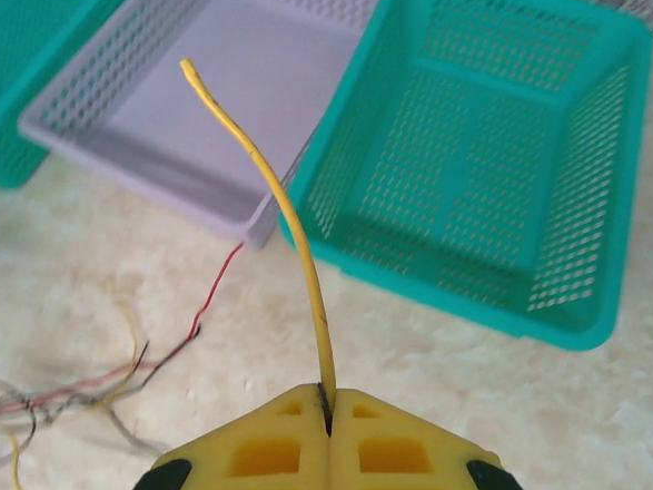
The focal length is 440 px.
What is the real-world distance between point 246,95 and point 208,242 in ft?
0.61

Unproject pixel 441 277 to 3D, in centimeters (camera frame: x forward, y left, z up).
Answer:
(43.0, -11.3, -3.2)

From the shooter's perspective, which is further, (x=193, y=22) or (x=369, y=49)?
(x=193, y=22)

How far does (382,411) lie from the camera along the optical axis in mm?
80

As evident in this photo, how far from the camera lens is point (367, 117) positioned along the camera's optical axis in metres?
0.45

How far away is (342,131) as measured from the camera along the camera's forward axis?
39.4 centimetres

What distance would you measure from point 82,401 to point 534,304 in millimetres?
418

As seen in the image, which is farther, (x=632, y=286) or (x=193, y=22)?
(x=193, y=22)

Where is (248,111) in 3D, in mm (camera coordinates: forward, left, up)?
(504, 90, 153)

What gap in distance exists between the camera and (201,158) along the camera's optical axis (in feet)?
1.58

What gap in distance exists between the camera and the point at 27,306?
421mm

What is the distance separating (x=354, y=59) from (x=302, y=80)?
13.4 centimetres

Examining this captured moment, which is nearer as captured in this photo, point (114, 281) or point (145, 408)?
point (145, 408)

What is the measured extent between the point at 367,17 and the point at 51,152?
394mm

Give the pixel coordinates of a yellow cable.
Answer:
(267, 175)

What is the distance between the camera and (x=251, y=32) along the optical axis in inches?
21.65

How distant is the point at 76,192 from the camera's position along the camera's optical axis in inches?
18.44

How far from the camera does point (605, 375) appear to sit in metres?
0.40
